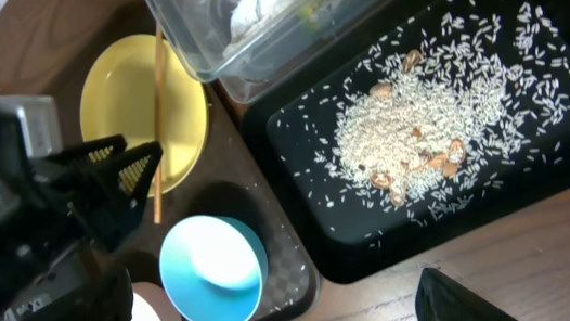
(1) Say the depth of the spot at pixel (305, 152). In cm, please. Just the number.
Solution: 35.6
(2) What is the distance between the camera and the spot at pixel (197, 172), in cm? Just the number.
Solution: 40.0
(3) camera to the spot at pixel (375, 207) distance pls
In cm, please. Just the number.
Solution: 33.5
(4) From this vantage point, how far off is the spot at pixel (126, 119), in cm? Just the number.
Solution: 42.7
(5) Say the depth of the spot at pixel (486, 128). In cm, please. Just the number.
Solution: 29.8
(6) Which of these two is further from the camera: the spot at pixel (296, 50), the spot at pixel (111, 279)?
Solution: spot at pixel (296, 50)
(7) Quick check: how far is the spot at pixel (375, 207) from the spot at pixel (305, 152), in cm? Just the number.
Solution: 8.6
